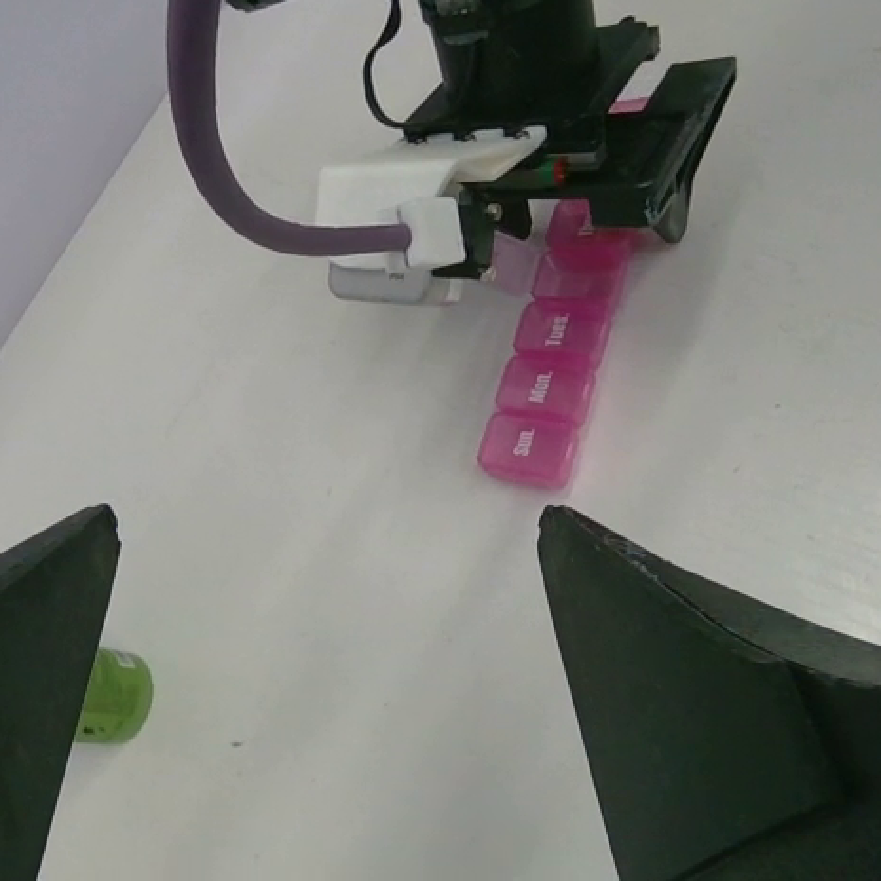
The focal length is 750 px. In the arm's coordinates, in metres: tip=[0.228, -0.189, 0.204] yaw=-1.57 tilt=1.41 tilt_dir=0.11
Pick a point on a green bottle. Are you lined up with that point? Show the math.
Green bottle: at (112, 695)
Spot straight below the gripper: (594, 673)
Gap right in the image ≈ -0.239 m
Gap up in the image ≈ 0.006 m (as if seen from straight overhead; perspective puts the point's pixel below the landing spot)
Image right, in the arm's axes = (cos(yaw), sin(yaw)) = (cos(-1.57), sin(-1.57)) = (0.001, -1.000)
Image up, in the arm's axes = (-sin(yaw), cos(yaw)) = (1.000, 0.001)
Move = gap right · image right + gap up · image up = -0.239 · (0.001, -1.000) + 0.006 · (1.000, 0.001) = (0.006, 0.239) m
Target = tip + move = (0.228, -0.189) + (0.006, 0.239) = (0.234, 0.050) m
Distance to move = √(0.006² + 0.239²) = 0.239 m
Lined up (within 0.02 m)? 0.239 ≥ 0.02, so no
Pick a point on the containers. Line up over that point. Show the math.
Containers: at (559, 350)
Spot straight below the gripper: (594, 673)
Gap right in the image ≈ 0.013 m (as if seen from straight overhead; perspective puts the point's pixel left of the landing spot)
Gap up in the image ≈ 0.132 m
Image right, in the arm's axes = (cos(yaw), sin(yaw)) = (cos(-1.57), sin(-1.57)) = (0.001, -1.000)
Image up, in the arm's axes = (-sin(yaw), cos(yaw)) = (1.000, 0.001)
Move = gap right · image right + gap up · image up = 0.013 · (0.001, -1.000) + 0.132 · (1.000, 0.001) = (0.132, -0.013) m
Target = tip + move = (0.228, -0.189) + (0.132, -0.013) = (0.360, -0.202) m
Distance to move = √(0.132² + (-0.013)²) = 0.133 m
Already lined up (within 0.02 m)? 0.133 ≥ 0.02, so no
